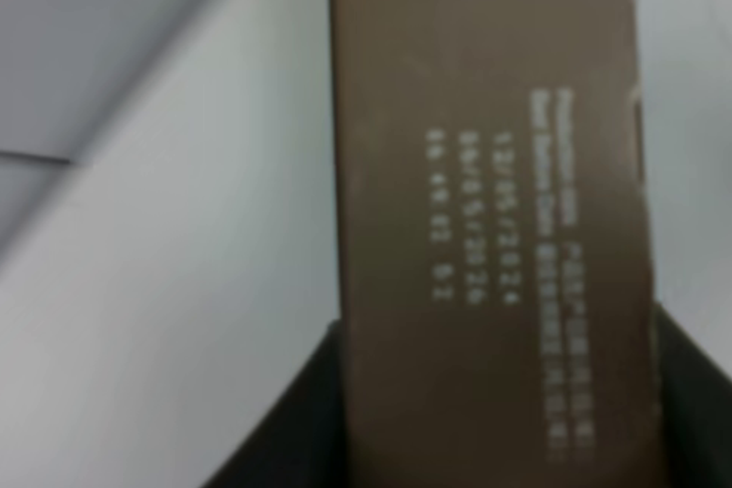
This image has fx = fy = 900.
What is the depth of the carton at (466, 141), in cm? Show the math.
Real size: about 3.1 cm
Edge pixels: (334, 147), (642, 134)
Size in pixels = sqrt((642 - 334)^2 + (147 - 134)^2) = 308 px
Distance from the camera = focal length * real size / size in pixels = 900 * 3.1 / 308 = 9.1 cm
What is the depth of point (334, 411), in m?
0.09
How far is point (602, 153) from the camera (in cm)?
9.1
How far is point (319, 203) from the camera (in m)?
0.21
